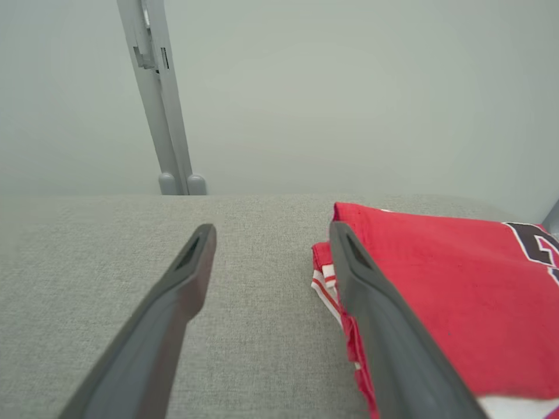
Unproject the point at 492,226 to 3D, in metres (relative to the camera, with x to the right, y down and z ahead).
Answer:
(0.167, 0.013, 0.232)

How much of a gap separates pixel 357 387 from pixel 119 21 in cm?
62.5

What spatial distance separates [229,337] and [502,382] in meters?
0.163

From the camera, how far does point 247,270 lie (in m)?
0.259

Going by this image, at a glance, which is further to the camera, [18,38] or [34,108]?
[34,108]

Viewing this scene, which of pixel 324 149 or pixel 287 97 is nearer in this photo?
pixel 287 97

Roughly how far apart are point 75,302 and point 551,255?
372mm

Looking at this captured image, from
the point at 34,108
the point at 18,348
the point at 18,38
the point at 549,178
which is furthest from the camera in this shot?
the point at 549,178

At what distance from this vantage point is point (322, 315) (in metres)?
0.228

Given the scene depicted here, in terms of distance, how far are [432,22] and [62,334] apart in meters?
0.666

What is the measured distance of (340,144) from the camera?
62.4 centimetres

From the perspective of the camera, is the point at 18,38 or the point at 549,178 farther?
the point at 549,178

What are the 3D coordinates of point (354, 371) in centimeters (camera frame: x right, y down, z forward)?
(5.0, 10.9, 19.5)

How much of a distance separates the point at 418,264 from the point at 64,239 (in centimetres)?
32.7

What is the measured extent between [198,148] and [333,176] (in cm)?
31.1

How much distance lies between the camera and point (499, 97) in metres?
0.583

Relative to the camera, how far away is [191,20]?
18.70 inches

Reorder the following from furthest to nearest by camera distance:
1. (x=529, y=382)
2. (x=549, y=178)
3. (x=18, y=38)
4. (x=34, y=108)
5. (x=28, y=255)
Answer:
(x=549, y=178) > (x=34, y=108) > (x=18, y=38) > (x=28, y=255) > (x=529, y=382)

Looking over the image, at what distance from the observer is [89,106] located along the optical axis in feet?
1.833

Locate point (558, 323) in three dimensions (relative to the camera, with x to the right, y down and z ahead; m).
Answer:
(0.166, 0.068, 0.173)

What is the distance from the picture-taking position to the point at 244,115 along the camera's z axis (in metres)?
0.577

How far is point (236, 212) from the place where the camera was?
13.51 inches

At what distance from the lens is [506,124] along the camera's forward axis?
24.37 inches
